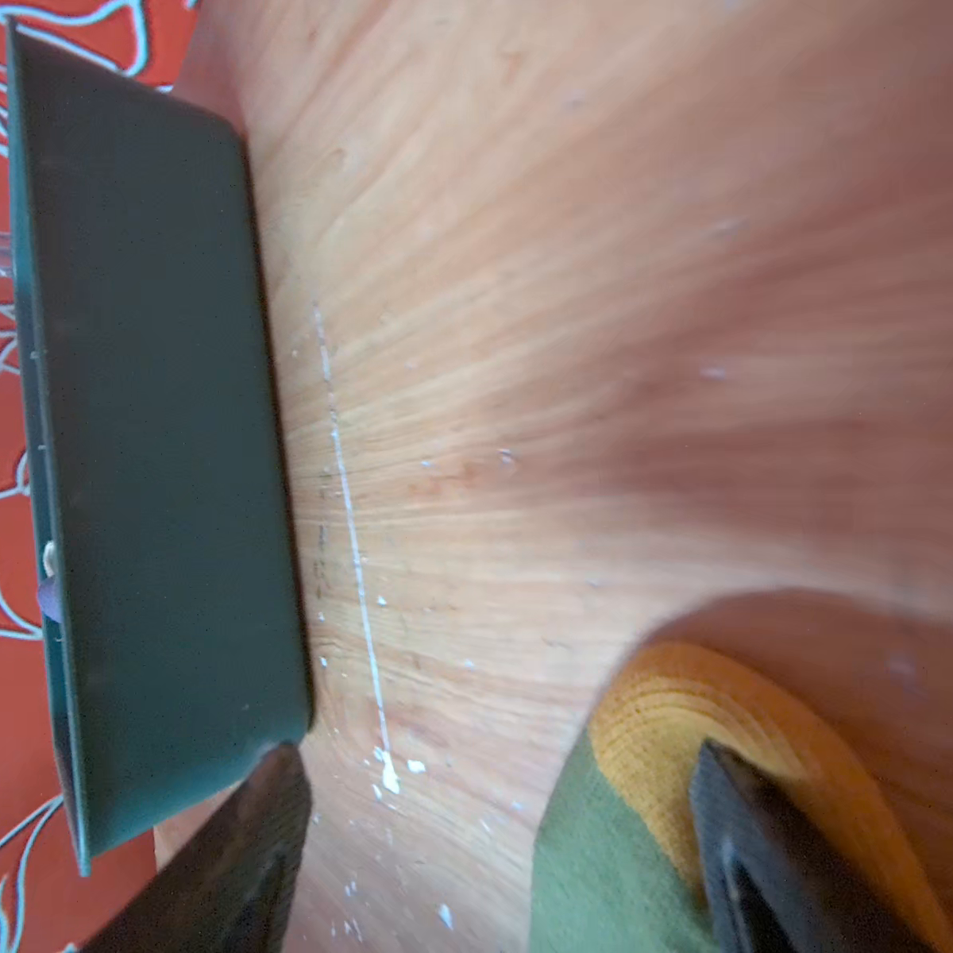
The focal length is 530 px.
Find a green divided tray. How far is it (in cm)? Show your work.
Position in the image: (175, 646)
Edges: (109, 72), (192, 802)
Size in pixels = sqrt((192 - 109)**2 + (802 - 72)**2) = 735 px
True size ~ 27.5 cm
Distance = focal length * true size / size in pixels = 530 * 27.5 / 735 = 19.8 cm
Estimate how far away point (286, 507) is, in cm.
24.5
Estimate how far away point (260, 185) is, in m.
0.251
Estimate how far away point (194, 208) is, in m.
0.233
